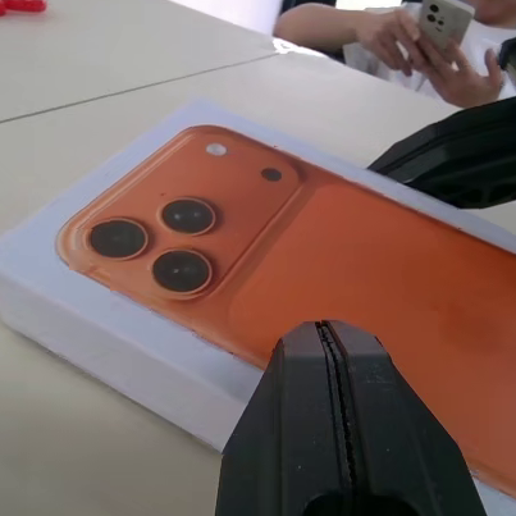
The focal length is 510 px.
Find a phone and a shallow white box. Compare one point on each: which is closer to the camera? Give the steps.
Phone: at (446, 18), depth ≈ 67.5 cm
Shallow white box: at (144, 355), depth ≈ 10.9 cm
Compare the depths: 10.9 < 67.5
Answer: shallow white box
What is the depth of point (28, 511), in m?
0.100
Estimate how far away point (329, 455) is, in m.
0.061
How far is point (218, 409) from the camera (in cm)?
10.8
